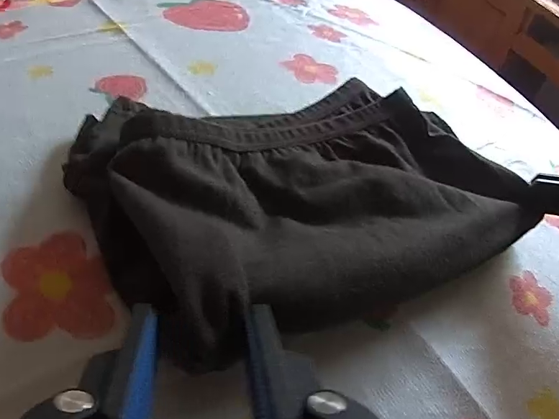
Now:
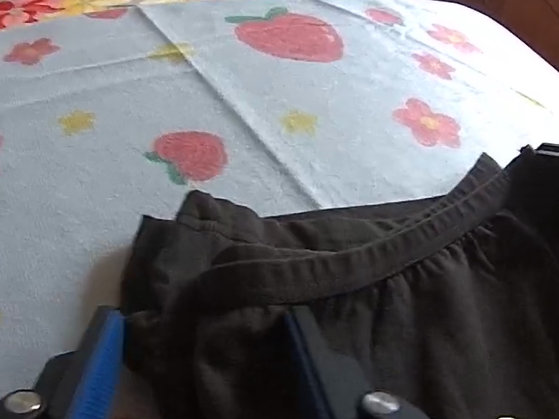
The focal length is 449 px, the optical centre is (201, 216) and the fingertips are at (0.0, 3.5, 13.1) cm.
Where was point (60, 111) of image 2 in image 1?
[28, 66]
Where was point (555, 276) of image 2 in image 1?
[402, 159]
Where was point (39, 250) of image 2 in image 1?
[14, 143]
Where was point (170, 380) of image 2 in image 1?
[97, 191]
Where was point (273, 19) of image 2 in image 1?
[195, 3]
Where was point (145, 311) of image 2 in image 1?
[80, 154]
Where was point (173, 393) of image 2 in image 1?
[98, 207]
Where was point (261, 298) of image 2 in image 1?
[156, 132]
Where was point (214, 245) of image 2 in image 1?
[129, 118]
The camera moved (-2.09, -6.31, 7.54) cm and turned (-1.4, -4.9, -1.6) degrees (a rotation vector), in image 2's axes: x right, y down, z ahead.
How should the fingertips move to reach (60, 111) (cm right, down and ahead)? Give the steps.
Match in image 1: (28, 66)
Lens distortion: too large to triangulate
Estimated depth ≈ 22.5 cm
Right of the camera ≈ -7.5 cm
Down from the camera ≈ -5.5 cm
From the fingertips = (right, down, depth) − fingertips = (-7.5, -5.5, 22.5) − (0.0, 3.5, 13.1) = (-7.5, -9.0, 9.4) cm
Would the fingertips close on that exact spot? no
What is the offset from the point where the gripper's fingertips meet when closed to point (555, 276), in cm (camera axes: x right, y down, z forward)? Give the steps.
Match in image 1: (402, 159)
Lens distortion: too large to triangulate
Estimated depth ≈ 15.1 cm
Right of the camera ≈ 15.6 cm
Down from the camera ≈ 2.7 cm
From the fingertips = (right, down, depth) − fingertips = (15.6, 2.7, 15.1) − (0.0, 3.5, 13.1) = (15.6, -0.8, 2.0) cm
Would the fingertips close on that exact spot? no
